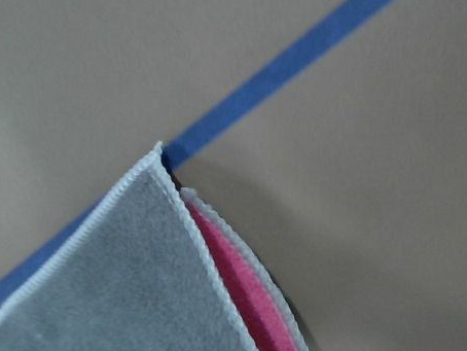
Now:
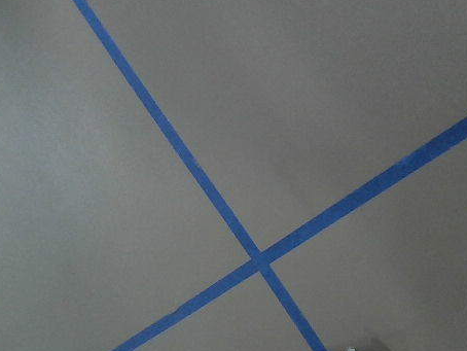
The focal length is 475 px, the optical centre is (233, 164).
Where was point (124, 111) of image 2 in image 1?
out of view
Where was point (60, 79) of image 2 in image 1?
out of view
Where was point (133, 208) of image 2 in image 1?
out of view
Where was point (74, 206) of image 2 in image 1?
out of view
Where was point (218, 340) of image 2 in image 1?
out of view
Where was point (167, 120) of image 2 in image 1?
out of view
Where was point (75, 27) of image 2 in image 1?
out of view
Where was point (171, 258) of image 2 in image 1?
out of view
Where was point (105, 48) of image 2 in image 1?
out of view
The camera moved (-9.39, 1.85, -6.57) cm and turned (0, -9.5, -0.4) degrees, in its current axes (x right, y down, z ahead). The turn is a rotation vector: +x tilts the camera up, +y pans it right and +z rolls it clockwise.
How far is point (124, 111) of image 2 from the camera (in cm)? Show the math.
In image 1: out of view, so can't triangulate
Depth ~ 37.8 cm
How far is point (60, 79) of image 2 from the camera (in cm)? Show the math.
In image 1: out of view, so can't triangulate
Depth ~ 40.4 cm
